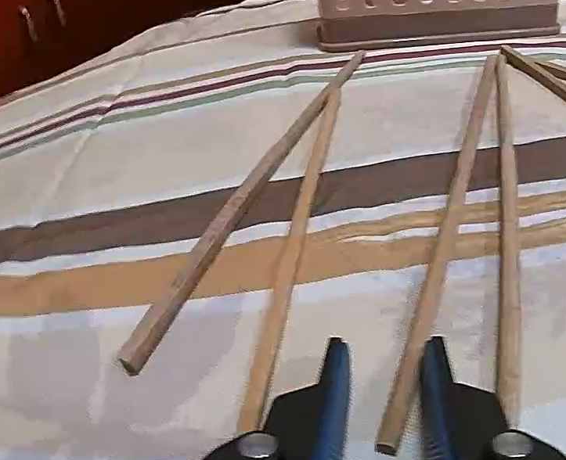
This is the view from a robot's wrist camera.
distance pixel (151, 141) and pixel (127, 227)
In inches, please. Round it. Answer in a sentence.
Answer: Pixel (151, 141) and pixel (127, 227) are 3 inches apart.
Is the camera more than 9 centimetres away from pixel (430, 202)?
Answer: yep
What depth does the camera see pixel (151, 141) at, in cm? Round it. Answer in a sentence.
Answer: Pixel (151, 141) has a depth from the camera of 27 centimetres.
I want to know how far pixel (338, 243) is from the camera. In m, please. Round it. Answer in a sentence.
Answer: The camera is separated from pixel (338, 243) by 0.17 metres.
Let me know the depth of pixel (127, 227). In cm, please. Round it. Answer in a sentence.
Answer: The distance from the camera to pixel (127, 227) is 21 centimetres.
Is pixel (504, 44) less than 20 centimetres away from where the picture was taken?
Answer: nope
